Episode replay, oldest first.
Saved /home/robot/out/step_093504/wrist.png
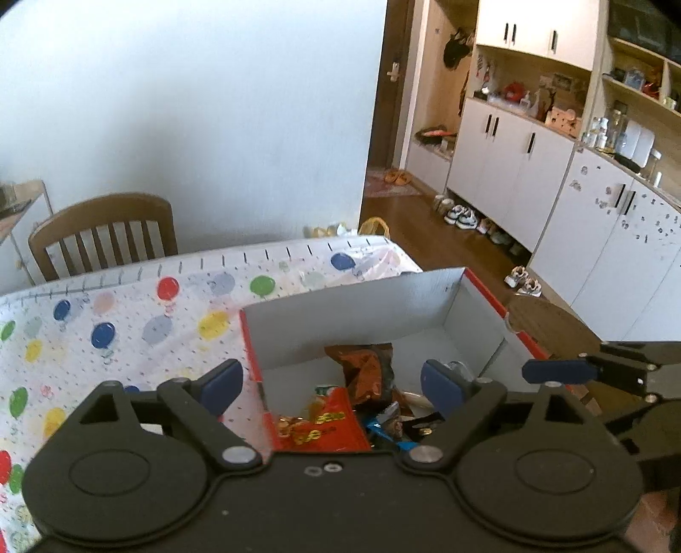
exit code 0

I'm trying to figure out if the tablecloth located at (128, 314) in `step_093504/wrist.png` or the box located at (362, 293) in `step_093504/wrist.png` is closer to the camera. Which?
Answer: the box
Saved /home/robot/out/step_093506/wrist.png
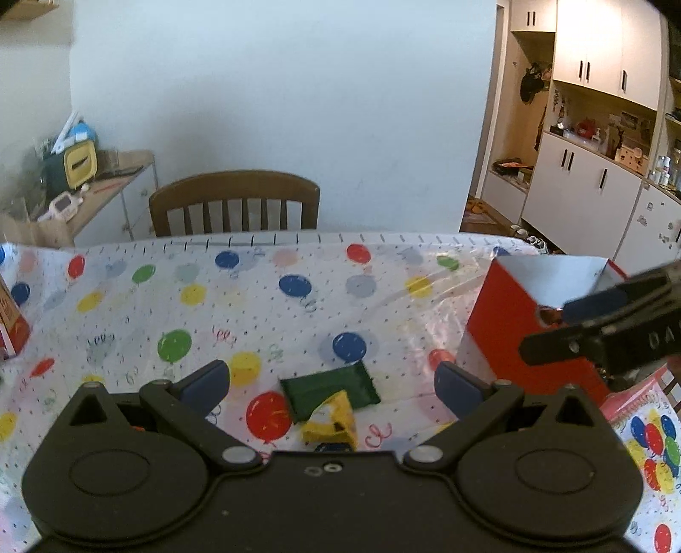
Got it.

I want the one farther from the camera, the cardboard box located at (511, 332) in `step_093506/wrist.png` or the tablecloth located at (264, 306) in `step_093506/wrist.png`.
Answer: the tablecloth
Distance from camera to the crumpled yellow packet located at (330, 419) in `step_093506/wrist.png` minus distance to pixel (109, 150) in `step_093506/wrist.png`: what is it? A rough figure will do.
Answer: -609 mm
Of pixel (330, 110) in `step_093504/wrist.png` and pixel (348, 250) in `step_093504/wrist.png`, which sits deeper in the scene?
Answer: pixel (330, 110) in `step_093504/wrist.png`
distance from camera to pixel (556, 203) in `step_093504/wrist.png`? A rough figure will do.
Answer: 1450 mm
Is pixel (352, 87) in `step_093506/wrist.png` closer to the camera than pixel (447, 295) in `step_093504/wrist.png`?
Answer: nope
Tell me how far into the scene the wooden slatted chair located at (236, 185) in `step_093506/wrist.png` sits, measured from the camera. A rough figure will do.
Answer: 738 mm
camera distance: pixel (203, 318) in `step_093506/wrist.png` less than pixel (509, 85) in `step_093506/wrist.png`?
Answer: yep
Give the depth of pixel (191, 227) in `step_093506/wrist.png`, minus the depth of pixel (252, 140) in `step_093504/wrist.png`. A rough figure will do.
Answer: -189 mm
